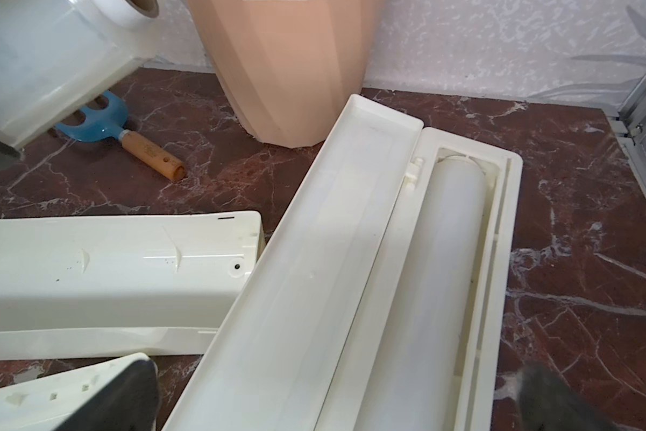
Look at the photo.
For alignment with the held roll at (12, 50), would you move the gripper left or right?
Left.
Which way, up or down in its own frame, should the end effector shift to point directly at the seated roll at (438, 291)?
Down.
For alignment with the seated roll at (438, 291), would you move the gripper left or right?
Right.
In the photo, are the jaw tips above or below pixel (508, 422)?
Above.
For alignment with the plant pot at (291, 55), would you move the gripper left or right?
Left.
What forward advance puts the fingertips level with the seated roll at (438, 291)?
14.0 centimeters.
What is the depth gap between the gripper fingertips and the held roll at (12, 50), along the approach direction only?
10.9 centimeters.
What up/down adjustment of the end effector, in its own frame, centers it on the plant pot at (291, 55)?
3.0 centimeters up.
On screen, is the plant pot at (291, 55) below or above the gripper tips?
Above.
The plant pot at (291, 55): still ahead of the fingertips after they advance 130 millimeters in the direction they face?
Yep.
